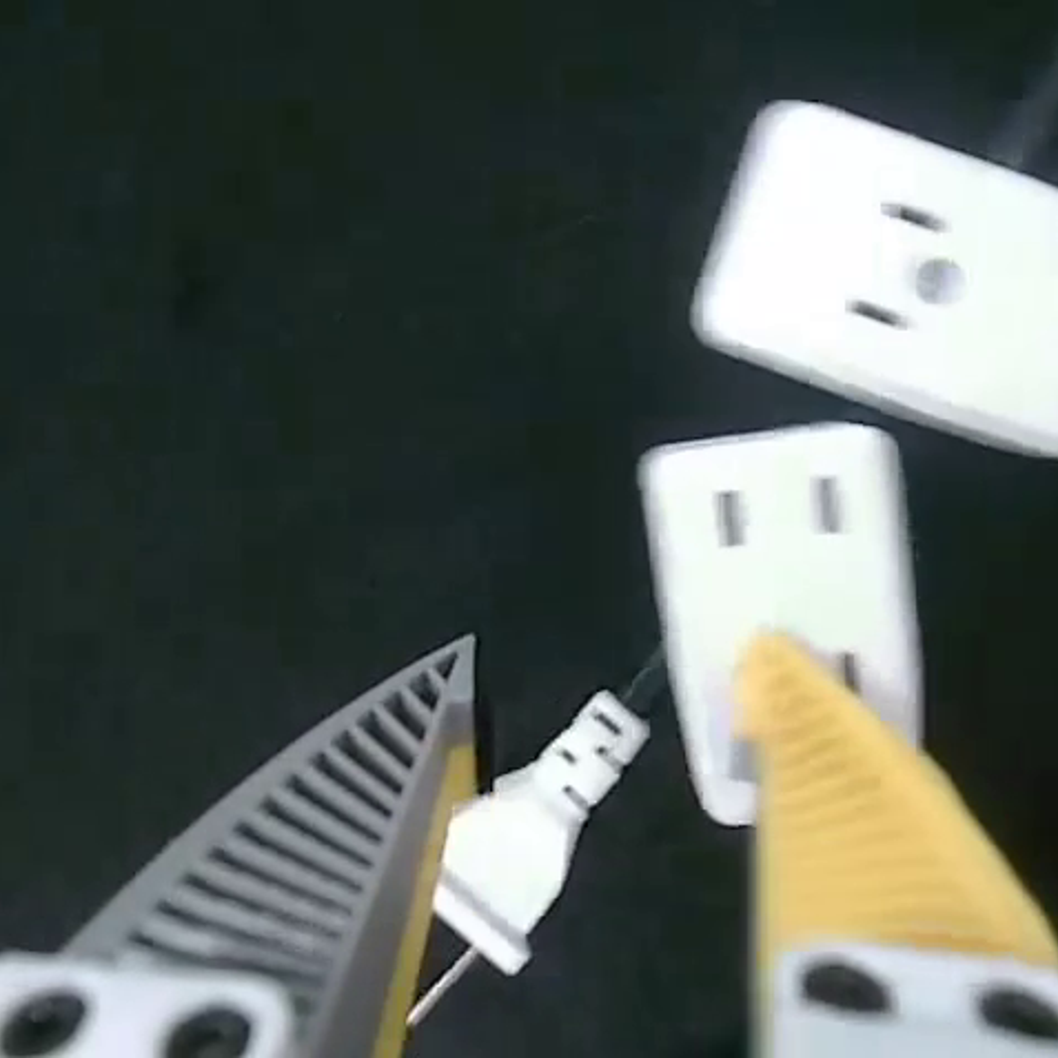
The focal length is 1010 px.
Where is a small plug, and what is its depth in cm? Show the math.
Location: (500, 866)
Opposite edges: (464, 938), (592, 697)
Span in pixels = √((592 - 464)² + (938 - 697)²) = 273 px
True span ≈ 3.9 cm
Depth = focal length · true span / span in pixels = 1010 · 3.9 / 273 = 14.4 cm
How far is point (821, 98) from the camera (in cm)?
14.2
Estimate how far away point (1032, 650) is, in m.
0.138
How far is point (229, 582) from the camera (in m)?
0.156
